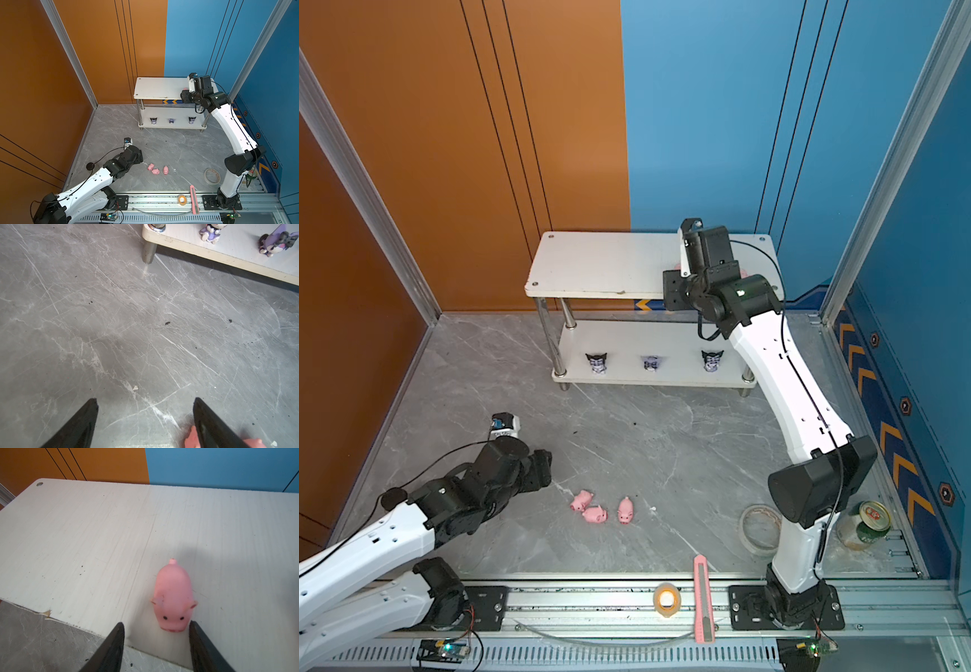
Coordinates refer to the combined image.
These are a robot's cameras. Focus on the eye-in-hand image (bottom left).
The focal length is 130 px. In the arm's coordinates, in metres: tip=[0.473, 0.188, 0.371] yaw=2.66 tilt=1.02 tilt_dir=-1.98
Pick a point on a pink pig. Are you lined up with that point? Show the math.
Pink pig: pixel (173, 597)
Going straight down, the gripper lands at: (156, 629)
Gap right in the image ≈ 0.015 m
Gap up in the image ≈ 0.017 m
Image right, in the arm's axes = (cos(yaw), sin(yaw)) = (cos(2.66), sin(2.66)) = (-0.886, 0.463)
Image up, in the arm's axes = (-sin(yaw), cos(yaw)) = (-0.463, -0.886)
Move = gap right × image right + gap up × image up = 0.015 × (-0.886, 0.463) + 0.017 × (-0.463, -0.886) = (-0.021, -0.008) m
Target = tip + move = (0.473, 0.188) + (-0.021, -0.008) = (0.452, 0.180) m
Distance to move = √((-0.021)² + (-0.008)²) = 0.022 m
Lined up (within 0.02 m)? 0.022 ≥ 0.02, so no
